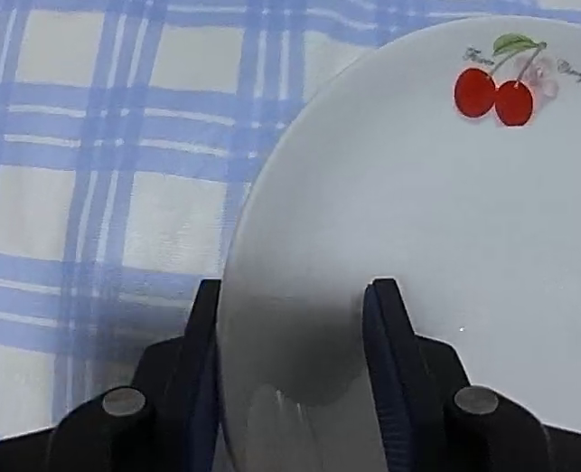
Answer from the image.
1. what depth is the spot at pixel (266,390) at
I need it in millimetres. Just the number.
113
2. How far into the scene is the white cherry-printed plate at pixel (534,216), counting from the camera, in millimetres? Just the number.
152
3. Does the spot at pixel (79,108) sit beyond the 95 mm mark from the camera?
yep
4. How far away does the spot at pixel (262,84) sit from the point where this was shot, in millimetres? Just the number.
180
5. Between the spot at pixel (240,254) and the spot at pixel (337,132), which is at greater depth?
spot at pixel (337,132)
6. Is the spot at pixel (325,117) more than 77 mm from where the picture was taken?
yep
